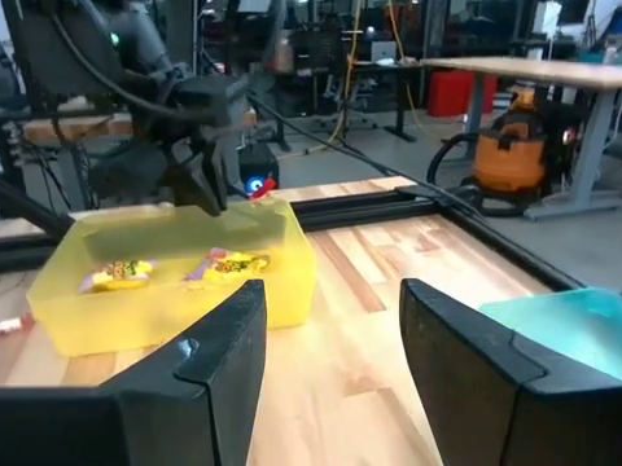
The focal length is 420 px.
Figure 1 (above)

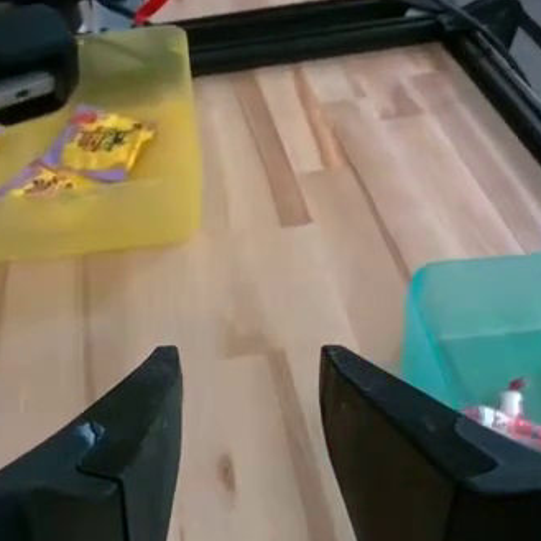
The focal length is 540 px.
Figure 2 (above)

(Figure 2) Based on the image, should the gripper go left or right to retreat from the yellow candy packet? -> right
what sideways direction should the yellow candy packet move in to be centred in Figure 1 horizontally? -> right
